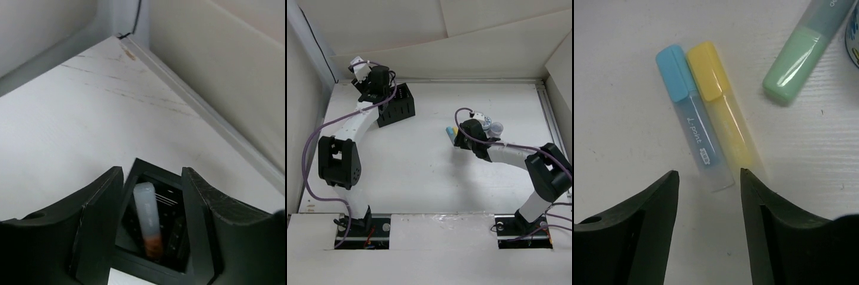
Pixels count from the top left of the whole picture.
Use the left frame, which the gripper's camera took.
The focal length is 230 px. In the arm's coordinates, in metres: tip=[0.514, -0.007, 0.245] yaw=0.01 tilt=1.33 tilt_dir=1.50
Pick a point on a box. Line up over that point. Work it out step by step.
Box: pixel (153, 268)
Spot straight below the gripper: (113, 216)
Offset right in the picture ≈ 0.028 m
Offset up in the picture ≈ -0.063 m
Picture right, in the arm's axes = (cos(yaw), sin(yaw)) = (cos(0.01), sin(0.01)) = (1.000, 0.010)
Picture up, in the arm's axes = (-sin(yaw), cos(yaw)) = (-0.010, 1.000)
Move = offset right · picture right + offset up · picture up = 0.028 · (1.000, 0.010) + (-0.063) · (-0.010, 1.000) = (0.029, -0.063) m
Target = tip + move = (0.514, -0.007) + (0.029, -0.063) = (0.543, -0.070) m
Distance to move = √(0.029² + (-0.063)²) = 0.069 m
Lined up before the move (within 0.02 m)? 0.069 ≥ 0.02, so no
